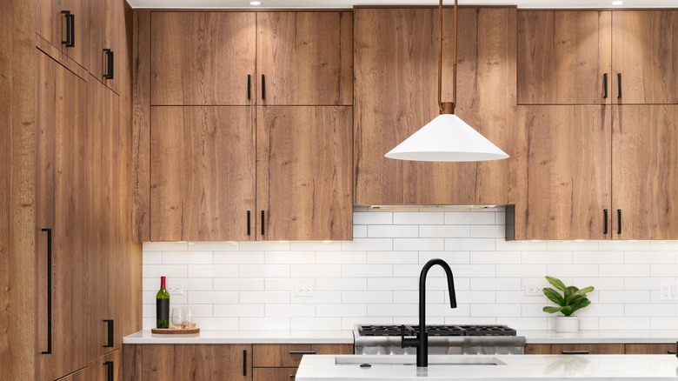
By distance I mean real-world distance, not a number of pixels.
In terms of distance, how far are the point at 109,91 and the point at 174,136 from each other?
21.8 inches

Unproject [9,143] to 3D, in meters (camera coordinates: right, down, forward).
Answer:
(-1.30, -0.18, 2.92)

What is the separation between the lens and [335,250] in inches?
186

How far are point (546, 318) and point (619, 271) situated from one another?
1.84ft

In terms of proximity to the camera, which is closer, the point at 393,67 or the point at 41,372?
the point at 41,372

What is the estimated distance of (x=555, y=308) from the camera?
4520mm

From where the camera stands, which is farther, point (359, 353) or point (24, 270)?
point (359, 353)

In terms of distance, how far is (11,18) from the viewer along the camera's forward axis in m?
2.94

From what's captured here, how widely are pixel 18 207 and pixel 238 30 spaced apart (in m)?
1.95

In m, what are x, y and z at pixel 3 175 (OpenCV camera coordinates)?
(-1.32, -0.06, 2.92)

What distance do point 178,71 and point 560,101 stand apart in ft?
7.52

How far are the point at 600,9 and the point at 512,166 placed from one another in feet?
3.61

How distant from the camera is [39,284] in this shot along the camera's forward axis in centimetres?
295

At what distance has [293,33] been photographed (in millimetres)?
4441

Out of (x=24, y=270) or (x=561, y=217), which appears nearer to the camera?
(x=24, y=270)

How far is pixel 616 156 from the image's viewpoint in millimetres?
4406

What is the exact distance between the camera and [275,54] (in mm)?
4434

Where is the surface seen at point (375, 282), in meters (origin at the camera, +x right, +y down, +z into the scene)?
(0.24, 0.58, 4.72)

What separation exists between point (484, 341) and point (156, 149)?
7.25ft

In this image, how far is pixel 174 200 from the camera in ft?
14.4

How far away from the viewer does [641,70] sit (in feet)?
14.5
